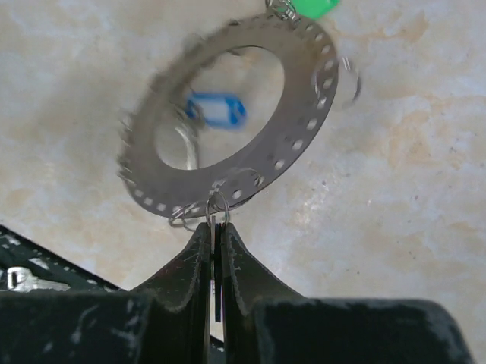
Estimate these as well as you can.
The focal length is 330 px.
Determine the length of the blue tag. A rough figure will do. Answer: approx. 4 cm
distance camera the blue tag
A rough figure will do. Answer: approx. 23 cm
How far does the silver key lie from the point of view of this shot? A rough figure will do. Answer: approx. 27 cm
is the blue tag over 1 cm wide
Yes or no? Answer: yes
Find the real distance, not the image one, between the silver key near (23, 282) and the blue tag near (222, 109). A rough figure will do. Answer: approx. 22 cm
